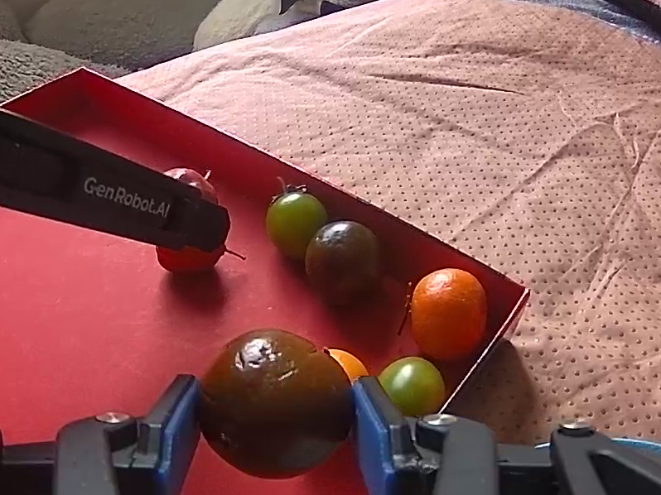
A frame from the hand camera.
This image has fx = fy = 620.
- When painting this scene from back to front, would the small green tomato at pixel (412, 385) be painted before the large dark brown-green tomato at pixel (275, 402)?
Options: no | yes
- yes
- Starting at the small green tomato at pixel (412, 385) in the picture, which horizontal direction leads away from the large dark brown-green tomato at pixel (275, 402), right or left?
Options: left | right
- right
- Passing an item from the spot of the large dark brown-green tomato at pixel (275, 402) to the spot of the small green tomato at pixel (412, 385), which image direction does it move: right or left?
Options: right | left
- right
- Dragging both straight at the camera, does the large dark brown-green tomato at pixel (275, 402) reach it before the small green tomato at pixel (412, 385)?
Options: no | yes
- yes
